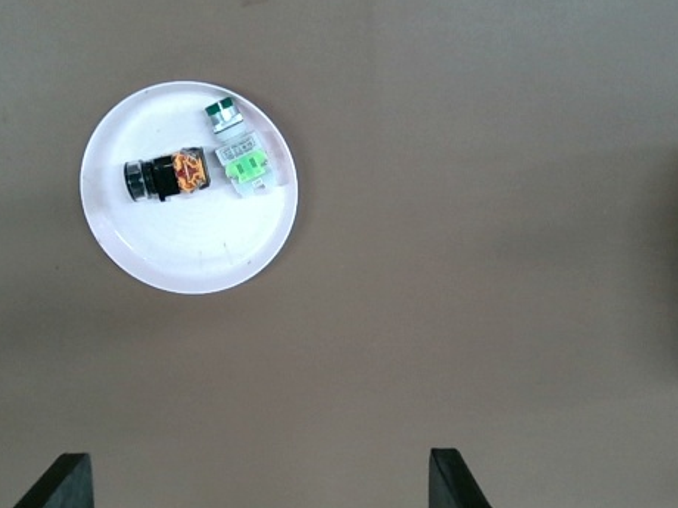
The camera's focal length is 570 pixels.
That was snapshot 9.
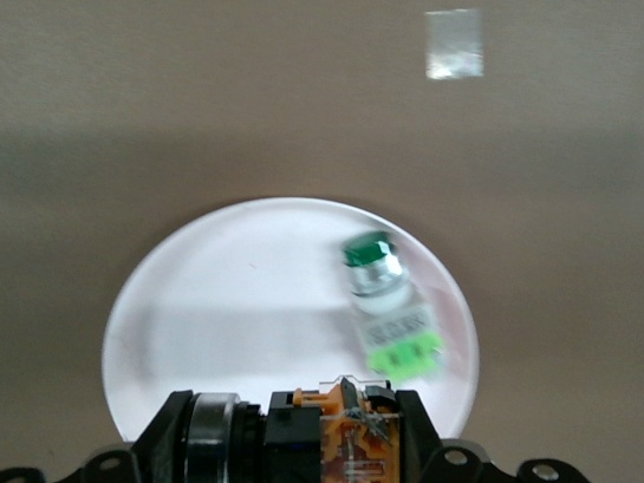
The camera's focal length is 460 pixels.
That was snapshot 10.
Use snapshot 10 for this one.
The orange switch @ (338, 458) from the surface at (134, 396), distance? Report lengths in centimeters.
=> 14.3
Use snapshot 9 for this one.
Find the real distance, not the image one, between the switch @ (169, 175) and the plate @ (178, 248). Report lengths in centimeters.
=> 7.4
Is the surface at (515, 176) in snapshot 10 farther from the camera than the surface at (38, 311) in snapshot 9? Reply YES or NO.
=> NO
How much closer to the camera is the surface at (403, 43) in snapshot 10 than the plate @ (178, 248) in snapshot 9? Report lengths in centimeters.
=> 30.2
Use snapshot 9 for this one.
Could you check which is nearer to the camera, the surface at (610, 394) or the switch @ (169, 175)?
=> switch @ (169, 175)
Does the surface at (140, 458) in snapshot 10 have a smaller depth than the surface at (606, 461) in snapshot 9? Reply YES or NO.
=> YES
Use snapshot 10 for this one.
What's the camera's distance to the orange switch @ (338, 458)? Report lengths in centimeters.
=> 13.4
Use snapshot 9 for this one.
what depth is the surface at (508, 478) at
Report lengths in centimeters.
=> 62.0
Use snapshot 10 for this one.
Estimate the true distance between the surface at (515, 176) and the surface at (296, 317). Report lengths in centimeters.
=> 13.0
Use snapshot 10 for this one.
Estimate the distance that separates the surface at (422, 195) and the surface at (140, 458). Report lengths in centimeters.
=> 16.4
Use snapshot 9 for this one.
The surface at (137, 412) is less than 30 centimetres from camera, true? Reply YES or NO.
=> NO
